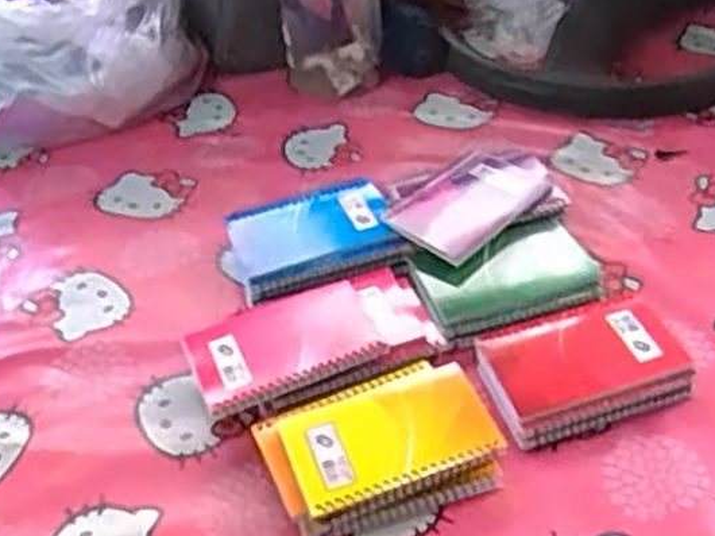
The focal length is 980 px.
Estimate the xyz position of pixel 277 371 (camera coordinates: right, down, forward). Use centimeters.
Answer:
(-5.6, 7.2, 69.7)

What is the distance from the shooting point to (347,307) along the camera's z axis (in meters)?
0.736

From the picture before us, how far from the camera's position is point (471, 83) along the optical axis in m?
1.007

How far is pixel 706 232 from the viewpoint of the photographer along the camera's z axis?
31.83 inches

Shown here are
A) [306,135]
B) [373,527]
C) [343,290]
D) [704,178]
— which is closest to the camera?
[373,527]

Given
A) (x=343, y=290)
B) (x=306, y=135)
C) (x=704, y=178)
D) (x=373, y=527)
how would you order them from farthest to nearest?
(x=306, y=135) → (x=704, y=178) → (x=343, y=290) → (x=373, y=527)

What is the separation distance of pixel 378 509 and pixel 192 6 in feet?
2.066

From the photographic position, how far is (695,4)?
102.4 centimetres

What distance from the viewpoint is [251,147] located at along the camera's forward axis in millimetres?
950

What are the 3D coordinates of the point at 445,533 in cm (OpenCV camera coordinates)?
(5.6, 16.5, 62.1)

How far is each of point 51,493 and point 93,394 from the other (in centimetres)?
8.3

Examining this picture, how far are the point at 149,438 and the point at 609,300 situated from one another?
351mm

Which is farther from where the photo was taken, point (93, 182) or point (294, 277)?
point (93, 182)

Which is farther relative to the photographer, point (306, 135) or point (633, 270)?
point (306, 135)

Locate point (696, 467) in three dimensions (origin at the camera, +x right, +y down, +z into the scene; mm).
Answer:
(220, 129, 635)

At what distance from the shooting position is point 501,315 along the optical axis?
740 mm

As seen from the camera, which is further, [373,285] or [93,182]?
[93,182]

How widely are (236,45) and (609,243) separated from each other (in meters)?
0.464

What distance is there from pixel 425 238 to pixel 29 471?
34.6 centimetres

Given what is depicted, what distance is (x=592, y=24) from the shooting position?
1.036m

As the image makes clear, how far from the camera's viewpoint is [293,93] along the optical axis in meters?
1.024

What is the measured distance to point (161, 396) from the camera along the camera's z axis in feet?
2.380

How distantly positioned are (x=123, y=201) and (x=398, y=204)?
10.16 inches
